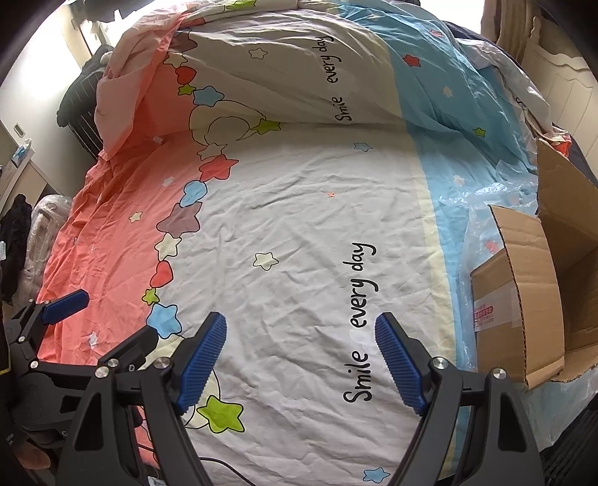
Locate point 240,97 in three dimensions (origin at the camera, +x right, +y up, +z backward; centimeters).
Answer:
(-11.9, 32.0, -37.4)

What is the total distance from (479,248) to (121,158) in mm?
798

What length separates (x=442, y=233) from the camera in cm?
30.3

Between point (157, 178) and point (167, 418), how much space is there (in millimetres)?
507

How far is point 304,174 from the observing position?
0.37 meters

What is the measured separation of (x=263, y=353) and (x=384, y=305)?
0.16m

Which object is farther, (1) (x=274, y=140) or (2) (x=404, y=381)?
(1) (x=274, y=140)

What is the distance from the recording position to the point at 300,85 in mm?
343

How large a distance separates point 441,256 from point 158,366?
0.34 meters

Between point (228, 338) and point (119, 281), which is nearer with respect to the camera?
point (228, 338)

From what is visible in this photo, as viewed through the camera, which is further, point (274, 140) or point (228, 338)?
point (274, 140)

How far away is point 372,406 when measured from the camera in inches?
8.64

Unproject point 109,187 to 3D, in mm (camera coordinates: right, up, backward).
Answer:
(-471, 168, -405)

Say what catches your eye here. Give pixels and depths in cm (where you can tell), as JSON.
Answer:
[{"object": "cardboard box", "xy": [523, 299]}, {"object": "bedsheet", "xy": [299, 224], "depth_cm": 32.9}]

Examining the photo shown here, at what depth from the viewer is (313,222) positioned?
328 millimetres

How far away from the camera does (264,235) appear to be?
32.7 centimetres

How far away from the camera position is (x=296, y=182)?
1.193 feet

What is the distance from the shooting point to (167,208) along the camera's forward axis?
37.4 centimetres
